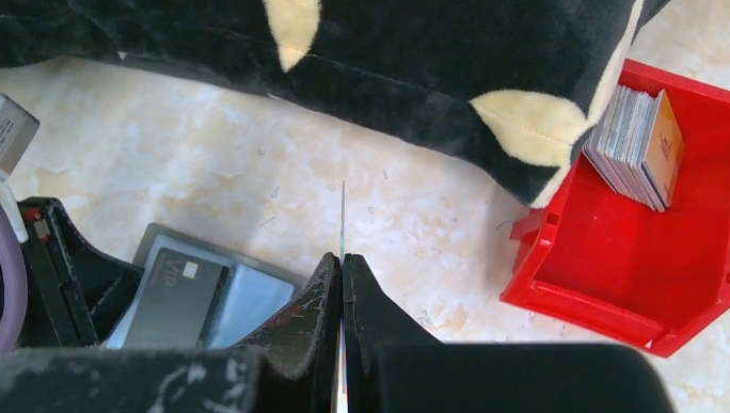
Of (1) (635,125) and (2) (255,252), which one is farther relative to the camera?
(2) (255,252)

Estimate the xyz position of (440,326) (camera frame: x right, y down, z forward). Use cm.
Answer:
(5.8, 9.2, 35.8)

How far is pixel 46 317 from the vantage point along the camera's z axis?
9.60 inches

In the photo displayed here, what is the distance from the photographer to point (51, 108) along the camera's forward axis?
1.287 feet

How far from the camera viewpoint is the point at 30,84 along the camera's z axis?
1.301 feet

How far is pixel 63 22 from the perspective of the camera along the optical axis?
0.317 m

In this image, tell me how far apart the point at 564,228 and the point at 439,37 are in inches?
7.47

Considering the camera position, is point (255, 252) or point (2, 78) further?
point (2, 78)

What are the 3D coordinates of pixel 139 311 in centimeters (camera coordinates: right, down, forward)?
(-16.4, 7.6, 33.3)

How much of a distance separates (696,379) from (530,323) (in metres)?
0.128

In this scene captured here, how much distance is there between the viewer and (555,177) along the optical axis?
0.278 meters

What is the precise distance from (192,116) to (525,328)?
321mm

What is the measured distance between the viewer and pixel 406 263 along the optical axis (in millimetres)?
366

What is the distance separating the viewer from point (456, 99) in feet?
0.974

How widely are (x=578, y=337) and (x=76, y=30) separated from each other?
1.436 feet

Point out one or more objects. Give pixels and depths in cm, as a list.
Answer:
- red bin (643, 270): 35.5 cm
- held card (343, 218): 37.3 cm
- pillow (385, 34): 27.7 cm

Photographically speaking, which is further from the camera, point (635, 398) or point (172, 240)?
point (172, 240)

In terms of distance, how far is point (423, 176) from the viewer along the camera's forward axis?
0.378 m
